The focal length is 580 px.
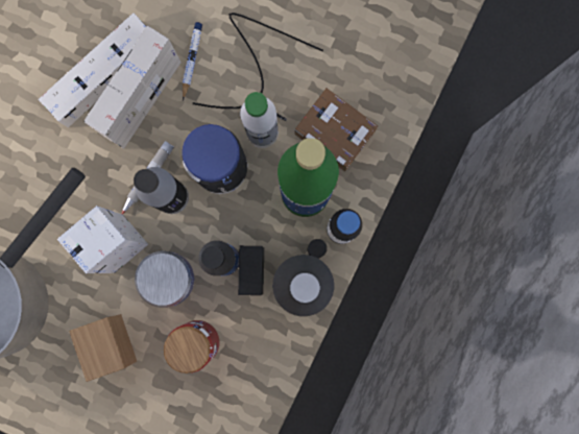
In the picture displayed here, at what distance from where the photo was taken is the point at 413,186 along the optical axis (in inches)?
73.10

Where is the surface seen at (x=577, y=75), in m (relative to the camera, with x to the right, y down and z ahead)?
(0.545, -0.267, 1.113)

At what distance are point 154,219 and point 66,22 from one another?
344 mm

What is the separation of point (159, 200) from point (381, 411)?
0.816 metres

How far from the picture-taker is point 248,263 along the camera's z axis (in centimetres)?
83.1

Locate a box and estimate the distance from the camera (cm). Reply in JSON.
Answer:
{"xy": [337, 127], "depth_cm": 87.8}

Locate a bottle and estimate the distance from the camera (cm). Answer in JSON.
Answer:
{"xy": [218, 259], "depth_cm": 76.4}

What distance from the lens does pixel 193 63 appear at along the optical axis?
0.918m

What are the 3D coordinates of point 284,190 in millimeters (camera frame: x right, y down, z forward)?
(-6, -32, 718)

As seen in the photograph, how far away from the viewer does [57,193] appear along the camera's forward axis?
0.790 metres

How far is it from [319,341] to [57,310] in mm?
408

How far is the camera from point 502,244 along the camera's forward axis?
41.75 inches

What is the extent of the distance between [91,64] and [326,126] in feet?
1.202

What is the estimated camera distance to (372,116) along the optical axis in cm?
91.7

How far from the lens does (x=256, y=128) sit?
80.1 centimetres

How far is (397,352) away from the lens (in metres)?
1.443
